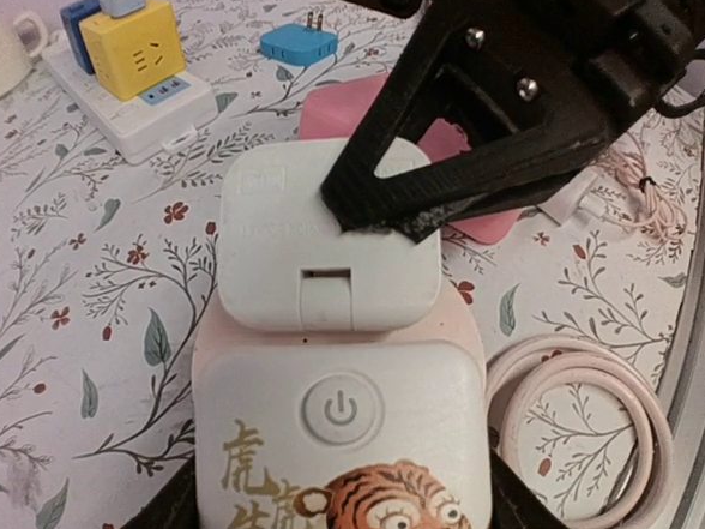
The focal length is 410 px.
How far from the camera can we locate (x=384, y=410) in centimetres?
7.0

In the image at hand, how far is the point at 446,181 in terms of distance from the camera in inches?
3.96

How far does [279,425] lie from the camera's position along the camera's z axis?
69 millimetres

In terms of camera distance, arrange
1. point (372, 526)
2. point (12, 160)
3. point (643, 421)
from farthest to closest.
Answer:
point (12, 160), point (643, 421), point (372, 526)

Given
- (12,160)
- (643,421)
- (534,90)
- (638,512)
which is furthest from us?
(12,160)

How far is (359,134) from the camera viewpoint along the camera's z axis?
10.7cm

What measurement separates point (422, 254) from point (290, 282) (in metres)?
0.04

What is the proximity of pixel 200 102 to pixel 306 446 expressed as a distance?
263 mm

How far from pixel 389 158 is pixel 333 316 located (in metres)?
0.04

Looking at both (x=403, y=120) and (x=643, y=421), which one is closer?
(x=403, y=120)

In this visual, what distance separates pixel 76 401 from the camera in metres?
0.16

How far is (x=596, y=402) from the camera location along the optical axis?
0.544 ft

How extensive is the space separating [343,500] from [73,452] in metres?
0.16

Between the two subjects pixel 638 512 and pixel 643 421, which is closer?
pixel 638 512

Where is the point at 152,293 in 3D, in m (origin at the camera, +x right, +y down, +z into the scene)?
(-0.105, 0.015, 0.197)

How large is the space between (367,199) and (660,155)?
0.33 metres

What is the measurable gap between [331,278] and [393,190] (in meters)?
0.03

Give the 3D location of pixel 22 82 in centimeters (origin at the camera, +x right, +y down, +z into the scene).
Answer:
(-41.0, -22.6, 35.7)

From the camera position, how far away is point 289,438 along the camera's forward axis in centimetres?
6.8

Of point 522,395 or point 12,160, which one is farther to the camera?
point 12,160

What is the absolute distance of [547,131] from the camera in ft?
0.30

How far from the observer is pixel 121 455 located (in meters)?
0.15

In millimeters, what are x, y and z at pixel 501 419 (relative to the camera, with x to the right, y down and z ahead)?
(64, 66, 158)
